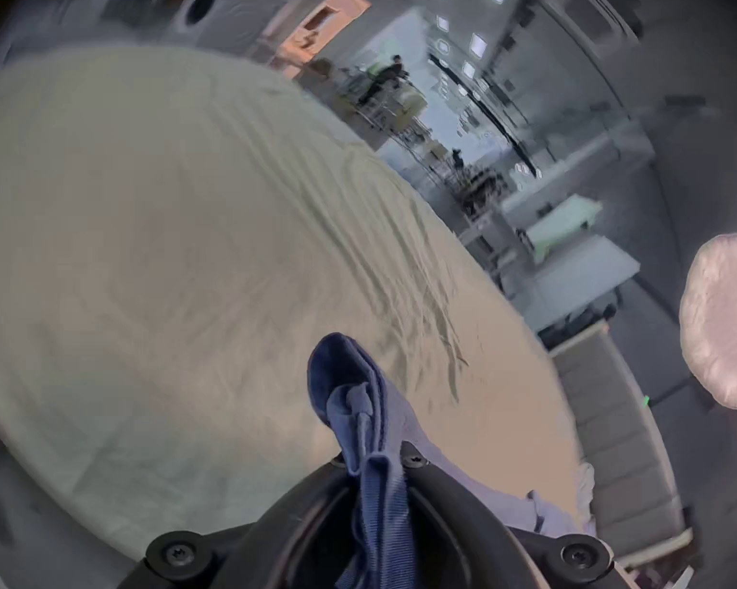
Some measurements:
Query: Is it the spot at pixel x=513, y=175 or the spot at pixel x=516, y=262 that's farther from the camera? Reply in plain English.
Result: The spot at pixel x=513, y=175 sits farther back.
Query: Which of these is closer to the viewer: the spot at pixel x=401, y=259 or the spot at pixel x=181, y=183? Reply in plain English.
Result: The spot at pixel x=181, y=183 sits closer.
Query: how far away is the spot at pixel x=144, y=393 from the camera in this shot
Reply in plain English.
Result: The camera is 14.4 cm from the spot at pixel x=144, y=393.
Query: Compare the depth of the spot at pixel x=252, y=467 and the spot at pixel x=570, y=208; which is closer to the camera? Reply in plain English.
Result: Looks like the spot at pixel x=252, y=467.
